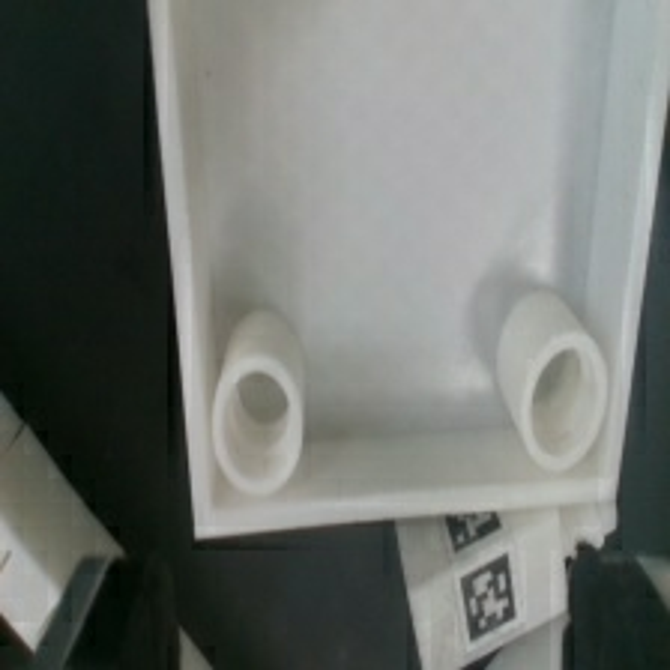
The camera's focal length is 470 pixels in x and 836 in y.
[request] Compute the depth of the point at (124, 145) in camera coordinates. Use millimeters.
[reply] The depth is 171 mm.
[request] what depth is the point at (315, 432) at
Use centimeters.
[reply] It's roughly 20.0 cm from the lens.
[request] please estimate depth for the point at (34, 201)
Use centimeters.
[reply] Roughly 17.3 cm from the viewpoint.
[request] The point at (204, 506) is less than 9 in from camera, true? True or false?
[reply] True
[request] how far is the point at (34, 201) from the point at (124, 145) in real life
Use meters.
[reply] It's about 0.036 m.
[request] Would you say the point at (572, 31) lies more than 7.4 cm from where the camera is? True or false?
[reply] True
